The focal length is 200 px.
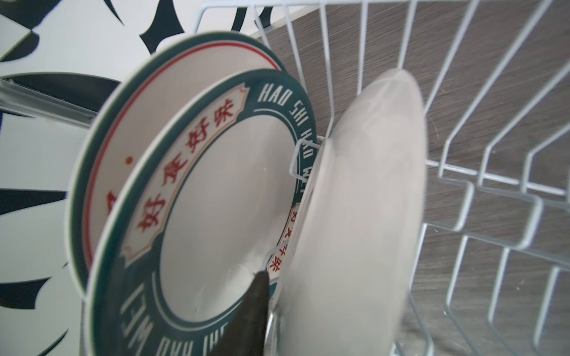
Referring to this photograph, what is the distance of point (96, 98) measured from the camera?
1.308 ft

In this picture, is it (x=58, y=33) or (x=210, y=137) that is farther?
(x=58, y=33)

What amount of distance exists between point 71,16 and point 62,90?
0.587 feet

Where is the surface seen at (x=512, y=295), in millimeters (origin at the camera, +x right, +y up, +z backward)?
(170, -90, -152)

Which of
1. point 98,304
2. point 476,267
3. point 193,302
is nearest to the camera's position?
point 98,304

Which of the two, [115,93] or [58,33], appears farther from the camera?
[58,33]

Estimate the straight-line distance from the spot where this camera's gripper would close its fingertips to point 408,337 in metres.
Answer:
0.150

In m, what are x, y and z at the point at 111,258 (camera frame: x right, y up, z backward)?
(-0.054, -0.025, -0.059)

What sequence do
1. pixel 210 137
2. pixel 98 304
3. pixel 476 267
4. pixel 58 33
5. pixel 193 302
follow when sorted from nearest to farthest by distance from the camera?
pixel 98 304
pixel 210 137
pixel 193 302
pixel 476 267
pixel 58 33

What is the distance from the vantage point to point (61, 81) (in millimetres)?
350

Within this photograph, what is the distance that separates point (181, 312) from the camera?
0.101 meters

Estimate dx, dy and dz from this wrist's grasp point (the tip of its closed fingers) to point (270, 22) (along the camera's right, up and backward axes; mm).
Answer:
(-29, 244, -180)

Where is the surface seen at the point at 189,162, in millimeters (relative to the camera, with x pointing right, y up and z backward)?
(-40, 3, -80)

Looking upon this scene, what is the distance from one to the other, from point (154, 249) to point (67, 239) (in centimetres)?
2.6

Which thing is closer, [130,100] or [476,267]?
[130,100]

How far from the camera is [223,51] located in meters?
0.103

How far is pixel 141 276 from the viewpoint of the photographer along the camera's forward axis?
0.239 ft

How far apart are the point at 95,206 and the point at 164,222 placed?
23mm

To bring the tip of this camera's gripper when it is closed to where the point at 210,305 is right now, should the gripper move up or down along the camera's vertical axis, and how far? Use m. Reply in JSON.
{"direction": "down", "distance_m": 0.026}

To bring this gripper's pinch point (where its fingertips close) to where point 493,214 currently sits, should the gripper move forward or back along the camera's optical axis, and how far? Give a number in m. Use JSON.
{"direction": "forward", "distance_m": 0.068}

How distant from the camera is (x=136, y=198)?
2.45 inches

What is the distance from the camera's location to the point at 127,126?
0.249ft

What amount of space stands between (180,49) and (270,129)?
0.195 feet

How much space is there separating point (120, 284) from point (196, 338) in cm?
7.2

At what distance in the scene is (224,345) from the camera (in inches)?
2.37

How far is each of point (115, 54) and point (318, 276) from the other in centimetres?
43.7

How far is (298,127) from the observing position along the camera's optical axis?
153mm
